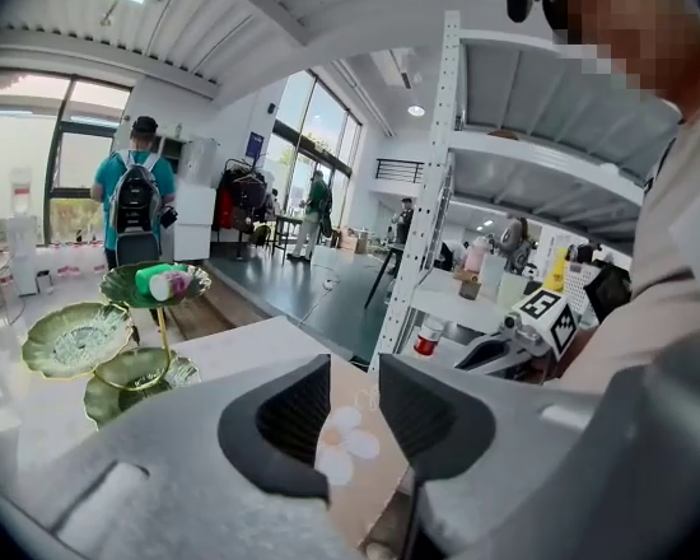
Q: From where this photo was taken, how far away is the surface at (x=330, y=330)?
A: 158.8 centimeters, roughly.
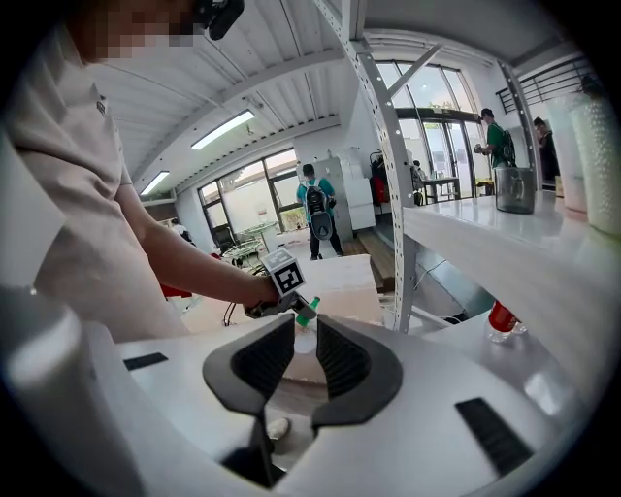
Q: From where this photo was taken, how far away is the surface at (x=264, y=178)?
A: 374.4 centimeters, roughly.
